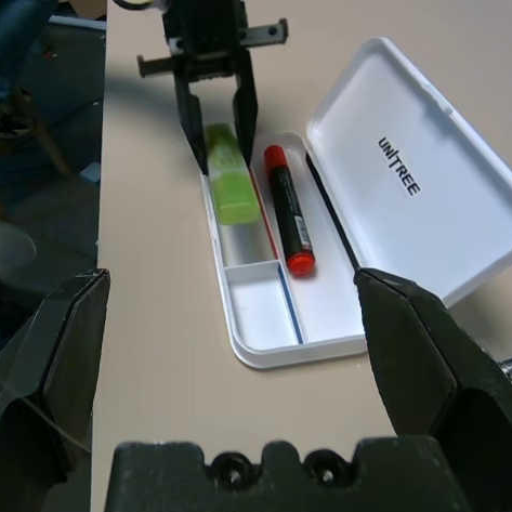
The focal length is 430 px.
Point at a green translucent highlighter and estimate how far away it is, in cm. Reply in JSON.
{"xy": [235, 200], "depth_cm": 25.6}
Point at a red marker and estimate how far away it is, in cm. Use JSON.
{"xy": [300, 260], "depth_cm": 26.7}
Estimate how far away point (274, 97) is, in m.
0.41
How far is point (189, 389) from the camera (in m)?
0.23
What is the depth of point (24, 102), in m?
1.47
